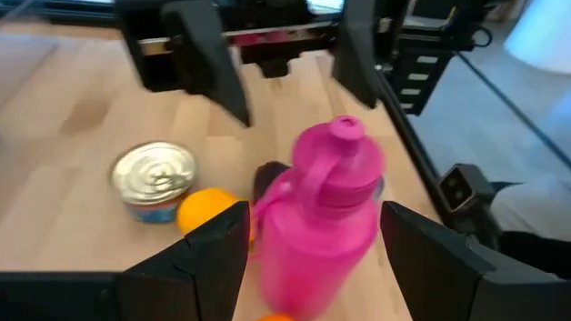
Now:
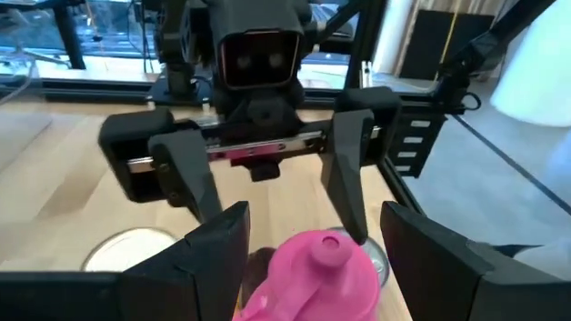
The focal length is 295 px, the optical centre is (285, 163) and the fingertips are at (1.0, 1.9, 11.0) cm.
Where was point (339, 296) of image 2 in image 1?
[352, 169]
